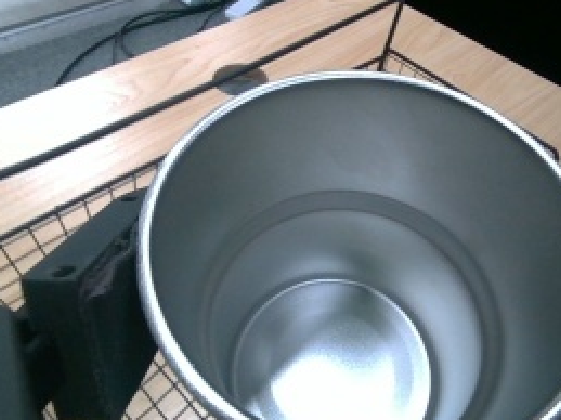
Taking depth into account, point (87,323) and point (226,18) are 1.804 m apart.
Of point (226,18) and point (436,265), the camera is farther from point (226,18).
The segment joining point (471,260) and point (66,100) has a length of 0.386 m.
